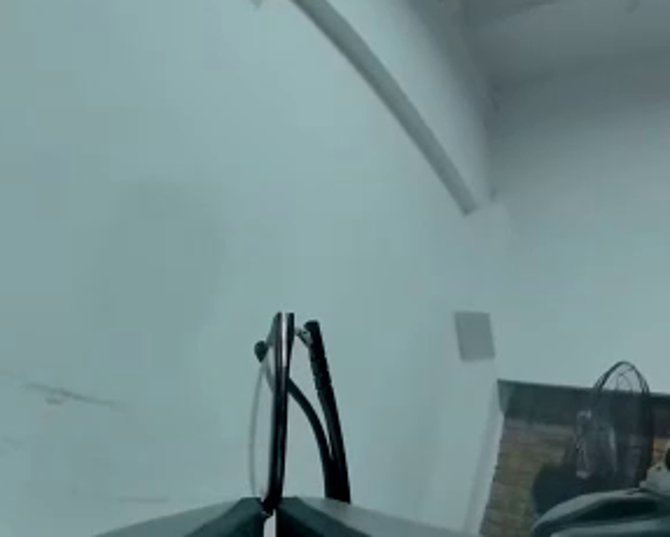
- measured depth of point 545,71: 6.5 ft
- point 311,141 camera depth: 2.9 ft
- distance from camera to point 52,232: 1.4 ft
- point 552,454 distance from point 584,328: 1.7 ft
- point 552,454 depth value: 4.1 ft
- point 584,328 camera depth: 4.3 ft
